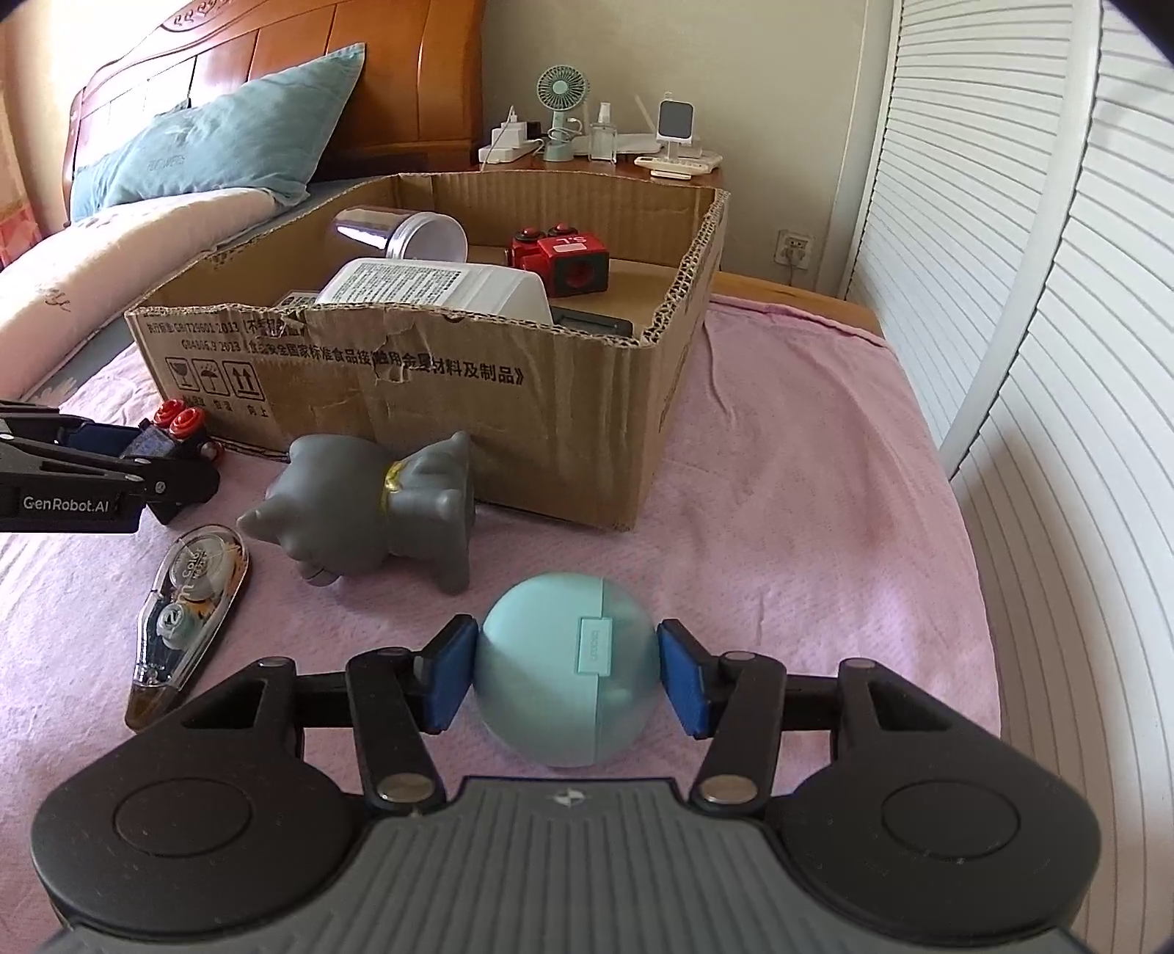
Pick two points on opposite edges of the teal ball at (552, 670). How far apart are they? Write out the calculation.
Physical size ~ 4.2 cm
Endpoints: (474, 670), (660, 670)
Apparent size = 660 - 474 = 186 px
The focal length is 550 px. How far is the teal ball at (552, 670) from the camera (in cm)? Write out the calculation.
Depth = focal length * physical size / apparent size = 550 * 4.2 / 186 = 12.4 cm
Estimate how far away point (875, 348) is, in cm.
30.8
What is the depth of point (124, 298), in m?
0.565
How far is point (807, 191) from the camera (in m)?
1.009
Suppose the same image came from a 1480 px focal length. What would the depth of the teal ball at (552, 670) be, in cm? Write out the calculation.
Depth = focal length * physical size / apparent size = 1480 * 4.2 / 186 = 33.4 cm
